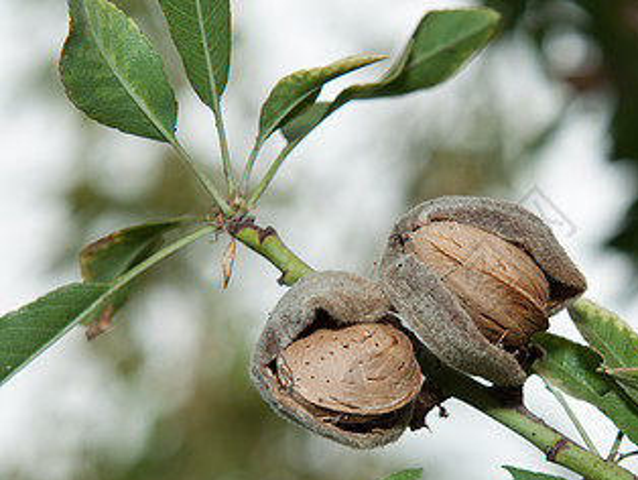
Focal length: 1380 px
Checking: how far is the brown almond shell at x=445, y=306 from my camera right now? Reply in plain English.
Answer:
I'd estimate 250 millimetres.
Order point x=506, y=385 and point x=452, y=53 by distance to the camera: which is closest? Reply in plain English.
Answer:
Point x=506, y=385.
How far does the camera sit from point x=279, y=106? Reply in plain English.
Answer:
Its depth is about 281 millimetres.
